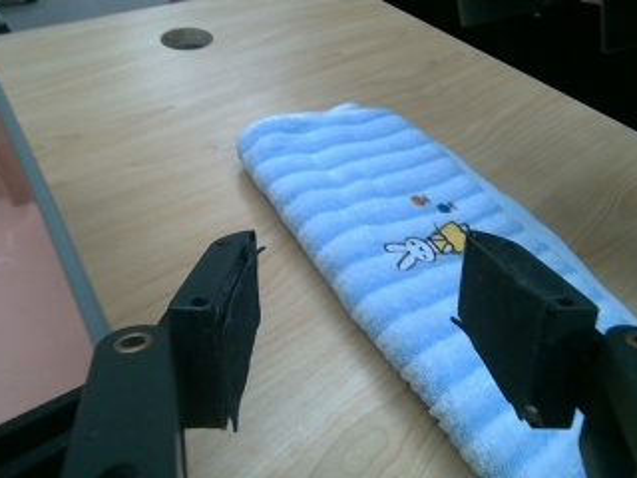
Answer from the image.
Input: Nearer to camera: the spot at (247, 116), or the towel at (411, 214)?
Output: the towel at (411, 214)
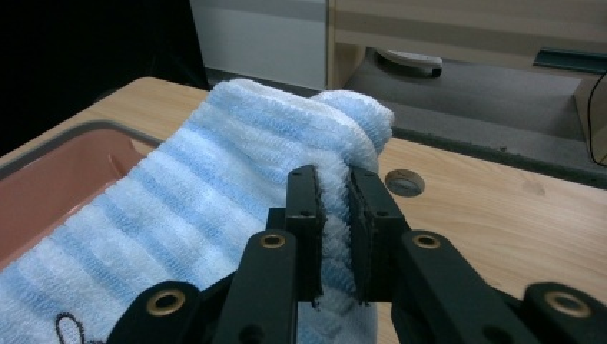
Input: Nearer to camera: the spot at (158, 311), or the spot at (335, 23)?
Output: the spot at (158, 311)
